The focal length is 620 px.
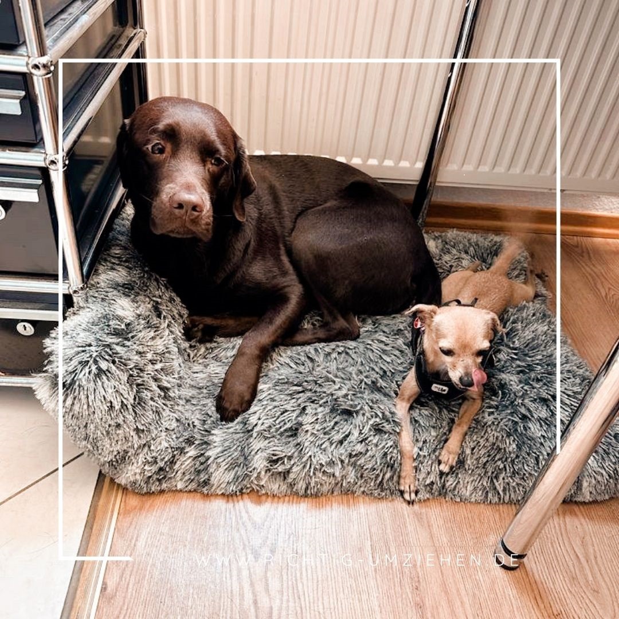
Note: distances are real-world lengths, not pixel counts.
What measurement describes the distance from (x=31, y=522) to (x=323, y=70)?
1.29 m

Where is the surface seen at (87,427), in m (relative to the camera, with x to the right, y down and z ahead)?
(-0.42, 0.22, 1.16)

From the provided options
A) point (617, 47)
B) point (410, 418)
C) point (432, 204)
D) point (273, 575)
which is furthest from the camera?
point (432, 204)

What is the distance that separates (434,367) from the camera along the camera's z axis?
1.28m

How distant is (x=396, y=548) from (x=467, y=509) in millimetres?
190

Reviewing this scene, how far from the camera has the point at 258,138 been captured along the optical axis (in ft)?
5.88

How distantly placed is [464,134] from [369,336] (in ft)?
2.39

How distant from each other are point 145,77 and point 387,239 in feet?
2.47

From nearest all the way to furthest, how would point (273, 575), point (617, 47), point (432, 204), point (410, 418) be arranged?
point (273, 575) < point (410, 418) < point (617, 47) < point (432, 204)

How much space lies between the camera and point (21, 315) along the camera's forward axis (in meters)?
1.25

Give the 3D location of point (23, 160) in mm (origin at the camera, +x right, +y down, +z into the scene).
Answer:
(-487, -253, 1055)

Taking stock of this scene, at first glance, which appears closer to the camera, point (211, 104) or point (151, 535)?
point (151, 535)

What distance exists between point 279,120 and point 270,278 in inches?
22.1

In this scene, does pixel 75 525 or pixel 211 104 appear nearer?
pixel 75 525

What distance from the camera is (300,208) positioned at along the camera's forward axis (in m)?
1.55

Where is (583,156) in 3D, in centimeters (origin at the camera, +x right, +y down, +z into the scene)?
(83, -46, 187)

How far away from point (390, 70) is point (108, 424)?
3.86 feet

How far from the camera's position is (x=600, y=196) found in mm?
1984

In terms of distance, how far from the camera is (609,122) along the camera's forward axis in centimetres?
180

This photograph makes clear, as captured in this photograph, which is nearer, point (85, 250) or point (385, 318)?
point (85, 250)

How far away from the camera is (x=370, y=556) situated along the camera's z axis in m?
1.17

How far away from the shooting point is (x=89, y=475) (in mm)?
1272

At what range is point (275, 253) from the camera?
1473 mm
